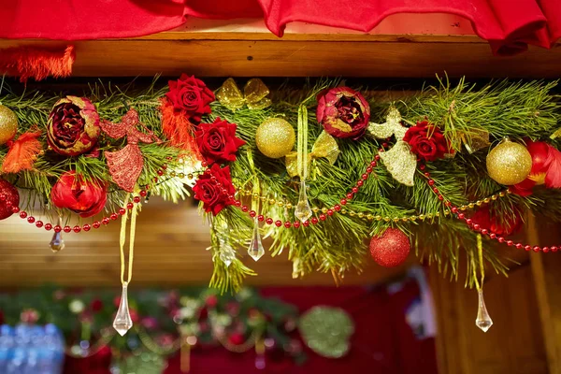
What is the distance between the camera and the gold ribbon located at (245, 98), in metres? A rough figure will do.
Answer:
1.38 m
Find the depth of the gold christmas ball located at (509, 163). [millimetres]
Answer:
1294 mm
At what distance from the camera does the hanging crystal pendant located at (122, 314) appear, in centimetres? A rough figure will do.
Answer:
125 cm
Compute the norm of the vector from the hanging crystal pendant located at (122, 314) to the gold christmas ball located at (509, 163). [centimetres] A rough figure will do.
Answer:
57 cm
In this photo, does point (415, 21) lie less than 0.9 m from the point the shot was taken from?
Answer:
No
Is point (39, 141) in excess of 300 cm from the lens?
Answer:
No
